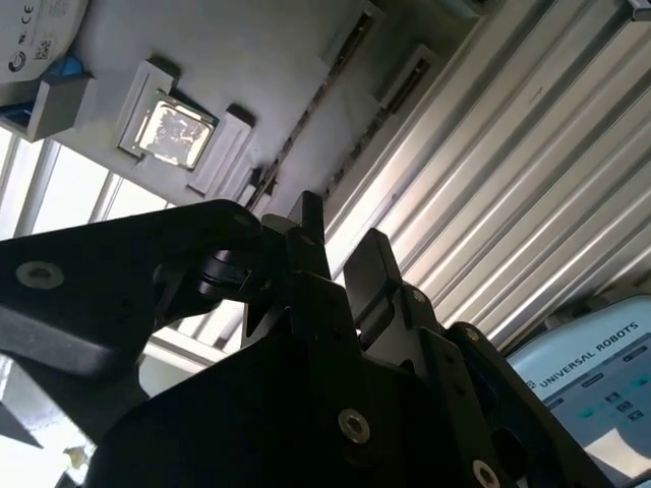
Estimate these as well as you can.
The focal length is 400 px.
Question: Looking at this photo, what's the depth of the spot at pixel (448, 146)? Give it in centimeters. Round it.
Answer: about 25 centimeters

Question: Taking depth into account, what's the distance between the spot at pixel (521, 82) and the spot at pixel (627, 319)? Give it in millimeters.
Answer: about 181 millimeters

